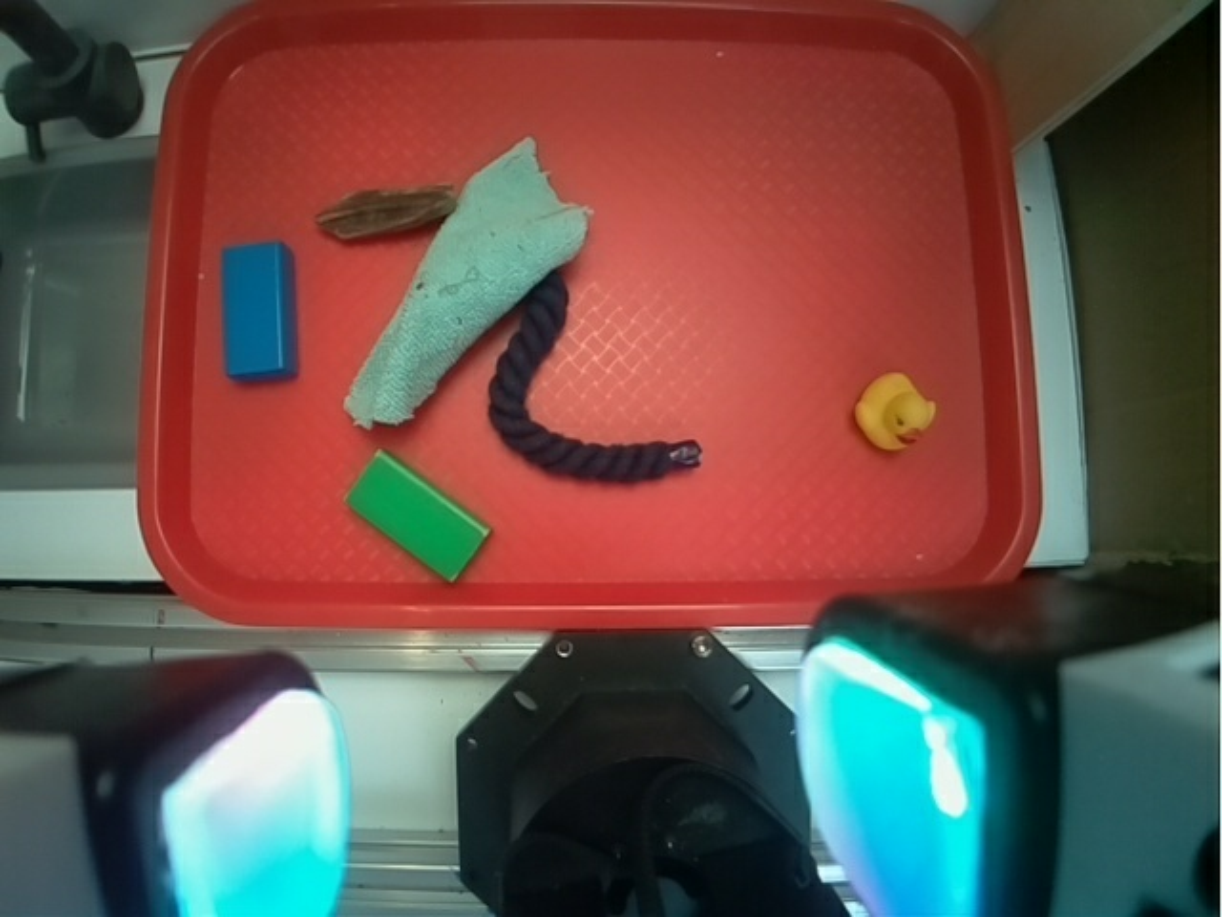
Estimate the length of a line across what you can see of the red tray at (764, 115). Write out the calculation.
Real size ~ 41.7 cm
Edges: (147, 315), (1026, 315)
Apparent size = 1026 - 147 = 879 px
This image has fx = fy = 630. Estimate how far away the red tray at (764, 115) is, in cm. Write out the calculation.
Depth = focal length * real size / apparent size = 630 * 41.7 / 879 = 29.9 cm
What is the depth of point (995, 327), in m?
0.300
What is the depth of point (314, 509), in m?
0.293
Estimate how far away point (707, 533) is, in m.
0.296
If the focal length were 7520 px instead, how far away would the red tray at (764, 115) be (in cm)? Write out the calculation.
Depth = focal length * real size / apparent size = 7520 * 41.7 / 879 = 356.8 cm
